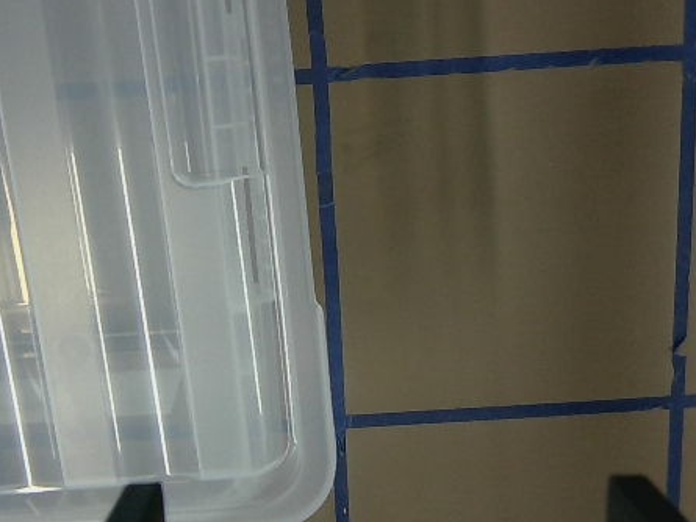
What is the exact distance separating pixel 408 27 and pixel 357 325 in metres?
0.200

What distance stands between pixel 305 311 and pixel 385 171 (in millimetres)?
190

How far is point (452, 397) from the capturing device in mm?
515

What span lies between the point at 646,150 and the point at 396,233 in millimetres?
172

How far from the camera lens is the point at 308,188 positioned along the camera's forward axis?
0.478 m

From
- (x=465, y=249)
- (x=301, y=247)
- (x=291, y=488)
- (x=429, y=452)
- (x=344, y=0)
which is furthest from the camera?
(x=429, y=452)

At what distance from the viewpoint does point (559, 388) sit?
516 mm

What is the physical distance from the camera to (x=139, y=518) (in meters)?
0.131

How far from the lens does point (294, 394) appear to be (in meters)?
0.328

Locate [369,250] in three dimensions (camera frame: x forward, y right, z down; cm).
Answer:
(48.9, 1.5, -0.7)

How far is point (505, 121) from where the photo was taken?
1.549 feet

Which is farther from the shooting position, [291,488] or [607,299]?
[607,299]

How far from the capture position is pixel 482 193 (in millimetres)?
482

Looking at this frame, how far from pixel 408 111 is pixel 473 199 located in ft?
0.236

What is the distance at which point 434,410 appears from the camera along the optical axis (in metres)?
0.517

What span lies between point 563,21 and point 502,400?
0.847ft

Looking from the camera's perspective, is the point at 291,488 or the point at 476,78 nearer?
the point at 291,488

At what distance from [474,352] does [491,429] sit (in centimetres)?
5.9

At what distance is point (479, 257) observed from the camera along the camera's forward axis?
492mm

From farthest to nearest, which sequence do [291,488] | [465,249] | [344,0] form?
1. [465,249]
2. [344,0]
3. [291,488]

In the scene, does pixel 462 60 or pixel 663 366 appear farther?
pixel 663 366

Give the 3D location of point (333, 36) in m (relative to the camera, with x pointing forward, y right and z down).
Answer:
(0.456, -0.009, -0.142)

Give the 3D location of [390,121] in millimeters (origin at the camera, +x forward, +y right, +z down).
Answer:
(470, 27, -91)
